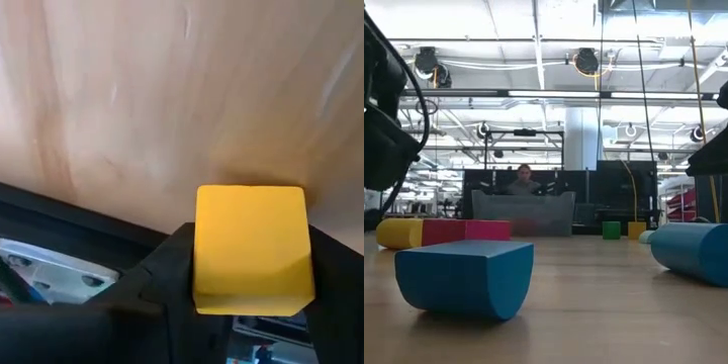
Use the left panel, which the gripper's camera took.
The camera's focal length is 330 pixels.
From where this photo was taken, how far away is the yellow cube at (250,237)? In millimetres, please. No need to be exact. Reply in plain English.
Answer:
The camera is 81mm from the yellow cube at (250,237).
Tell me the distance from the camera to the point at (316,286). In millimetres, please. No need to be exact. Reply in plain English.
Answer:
Depth: 77mm.
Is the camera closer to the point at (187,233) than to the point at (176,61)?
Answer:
No.
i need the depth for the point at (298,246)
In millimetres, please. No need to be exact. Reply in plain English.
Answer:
79mm, roughly.
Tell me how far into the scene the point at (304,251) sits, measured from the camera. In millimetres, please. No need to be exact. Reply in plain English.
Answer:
78mm, roughly.
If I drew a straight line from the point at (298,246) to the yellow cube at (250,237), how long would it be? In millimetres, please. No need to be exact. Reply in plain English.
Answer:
Around 12mm, point to point.
